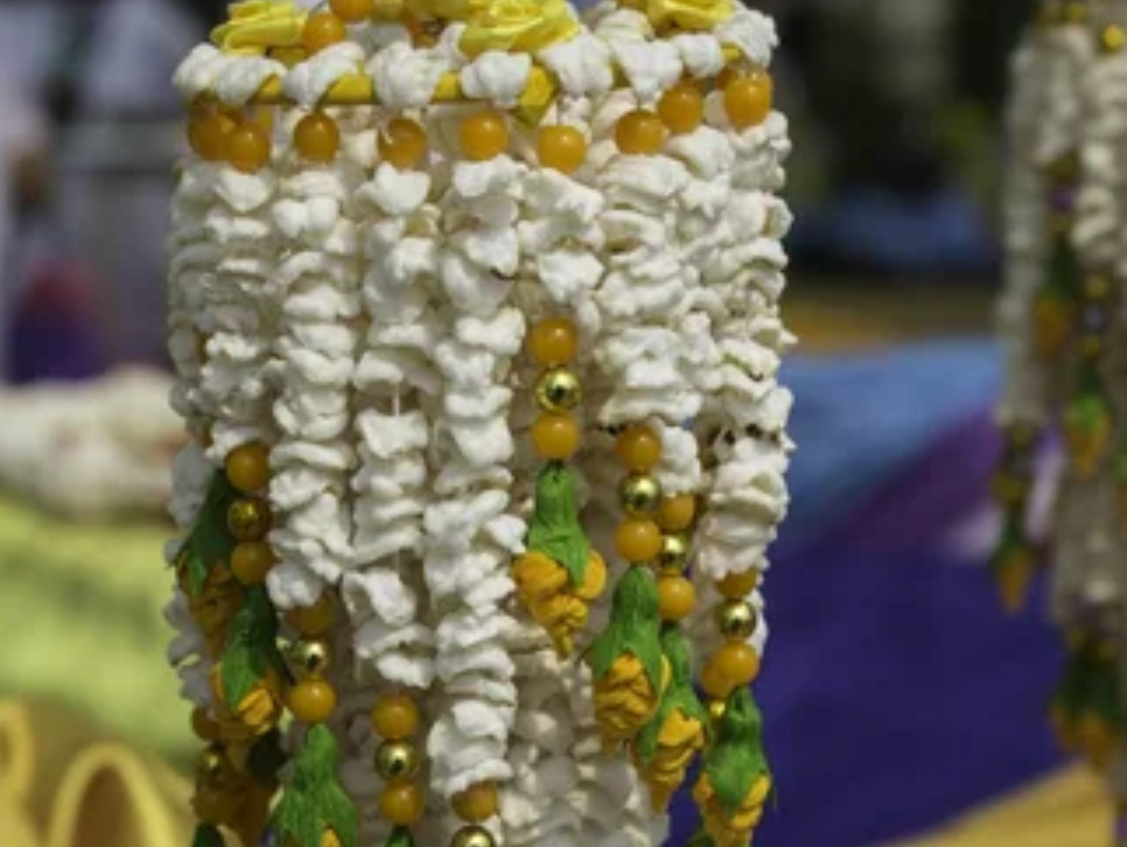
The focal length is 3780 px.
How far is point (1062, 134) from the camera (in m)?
0.978
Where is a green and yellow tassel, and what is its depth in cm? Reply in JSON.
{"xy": [558, 561], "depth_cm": 73.8}
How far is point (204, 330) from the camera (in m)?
0.757
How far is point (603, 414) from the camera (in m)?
0.743
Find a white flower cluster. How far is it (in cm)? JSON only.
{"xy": [446, 533], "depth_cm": 73.6}
